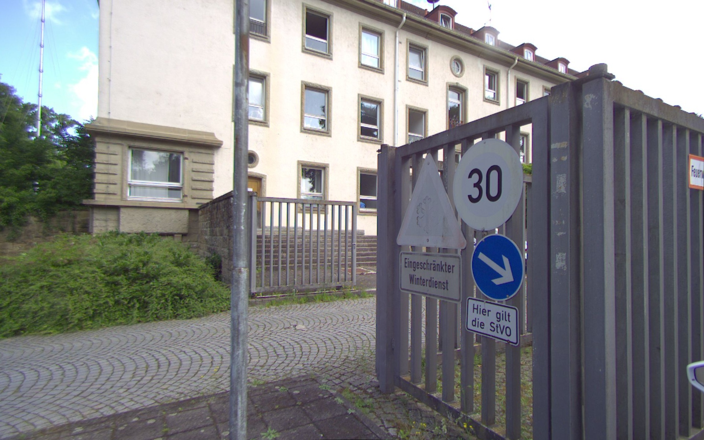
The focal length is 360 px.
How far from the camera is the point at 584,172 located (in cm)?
185

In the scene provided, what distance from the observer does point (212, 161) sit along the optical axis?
14387 millimetres

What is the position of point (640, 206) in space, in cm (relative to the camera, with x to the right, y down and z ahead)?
(172, -9, 218)

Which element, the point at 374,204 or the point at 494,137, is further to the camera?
the point at 374,204

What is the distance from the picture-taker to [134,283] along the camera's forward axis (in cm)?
699

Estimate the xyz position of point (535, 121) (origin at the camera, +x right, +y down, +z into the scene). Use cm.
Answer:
(104, -56, 208)

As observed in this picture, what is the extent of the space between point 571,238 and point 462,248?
7.50 ft

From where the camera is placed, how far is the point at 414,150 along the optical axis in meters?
19.5

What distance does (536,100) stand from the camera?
6.78 ft

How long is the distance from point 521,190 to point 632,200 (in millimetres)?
591

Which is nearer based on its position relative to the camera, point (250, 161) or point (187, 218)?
point (187, 218)

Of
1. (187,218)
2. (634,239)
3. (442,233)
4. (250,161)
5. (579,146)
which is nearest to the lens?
(579,146)

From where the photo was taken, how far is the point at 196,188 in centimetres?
1401

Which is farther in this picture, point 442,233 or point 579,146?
point 442,233

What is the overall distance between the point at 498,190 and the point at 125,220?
13727 mm

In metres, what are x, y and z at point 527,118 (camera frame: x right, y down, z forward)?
(1.02, -0.59, 2.13)

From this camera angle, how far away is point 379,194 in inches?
135

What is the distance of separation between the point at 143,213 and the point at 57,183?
5.17 metres

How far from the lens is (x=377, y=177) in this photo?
135 inches

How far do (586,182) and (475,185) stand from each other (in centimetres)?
72

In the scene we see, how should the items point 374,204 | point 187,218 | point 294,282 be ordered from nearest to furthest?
point 374,204 → point 294,282 → point 187,218

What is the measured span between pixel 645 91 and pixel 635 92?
2.3 inches

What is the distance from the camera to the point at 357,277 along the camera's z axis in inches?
438
